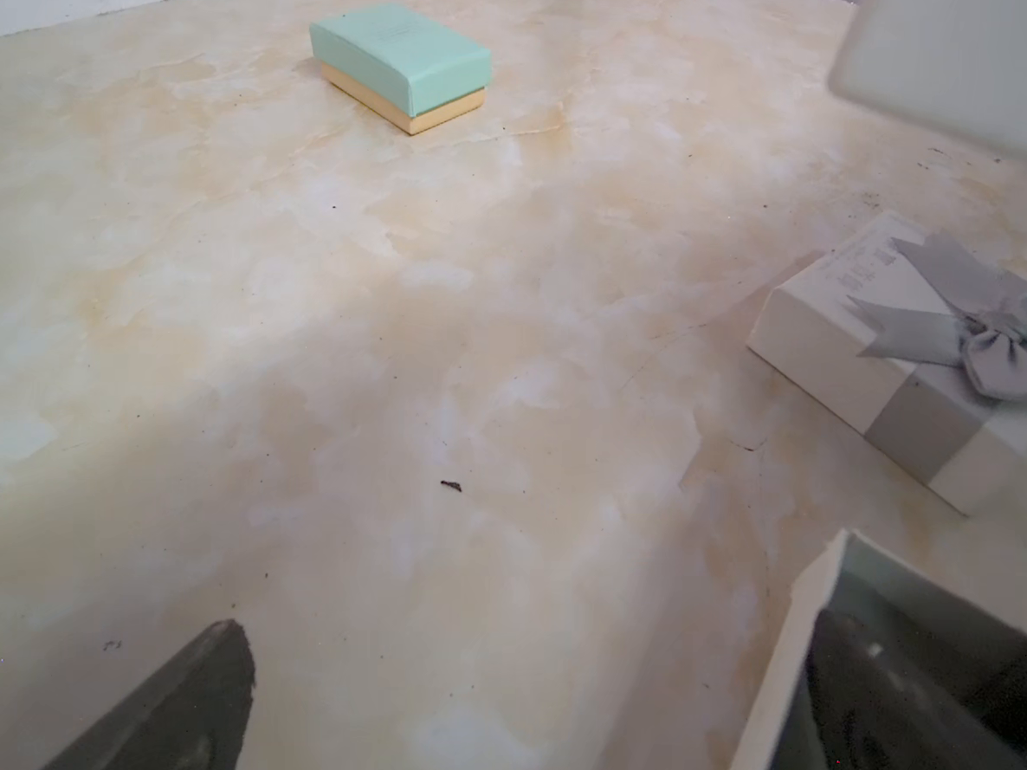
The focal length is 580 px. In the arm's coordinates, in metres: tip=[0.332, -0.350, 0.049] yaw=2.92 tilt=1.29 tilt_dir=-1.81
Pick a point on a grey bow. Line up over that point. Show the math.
Grey bow: pixel (1010, 316)
Going straight down, the gripper lands at: (513, 726)
Offset right in the picture ≈ 0.152 m
Offset up in the picture ≈ 0.098 m
Picture right, in the arm's axes = (cos(yaw), sin(yaw)) = (cos(2.92), sin(2.92)) = (-0.976, 0.220)
Picture up, in the arm's axes = (-sin(yaw), cos(yaw)) = (-0.220, -0.976)
Move = offset right × picture right + offset up × picture up = 0.152 × (-0.976, 0.220) + 0.098 × (-0.220, -0.976) = (-0.170, -0.062) m
New position = tip + move = (0.332, -0.350) + (-0.170, -0.062) = (0.162, -0.412) m
Length of the move = √((-0.170)² + (-0.062)²) = 0.181 m
Lined up already (within 0.02 m)? 0.181 ≥ 0.02, so no
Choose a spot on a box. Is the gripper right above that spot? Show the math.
Box: pixel (958, 436)
Going straight down, the gripper lands at: (513, 726)
Offset right in the picture ≈ 0.119 m
Offset up in the picture ≈ 0.061 m
Picture right, in the arm's axes = (cos(yaw), sin(yaw)) = (cos(2.92), sin(2.92)) = (-0.976, 0.220)
Picture up, in the arm's axes = (-sin(yaw), cos(yaw)) = (-0.220, -0.976)
Move = offset right × picture right + offset up × picture up = 0.119 × (-0.976, 0.220) + 0.061 × (-0.220, -0.976) = (-0.130, -0.033) m
New position = tip + move = (0.332, -0.350) + (-0.130, -0.033) = (0.202, -0.383) m
Length of the move = √((-0.130)² + (-0.033)²) = 0.134 m
Lined up (within 0.02 m)? 0.134 ≥ 0.02, so no
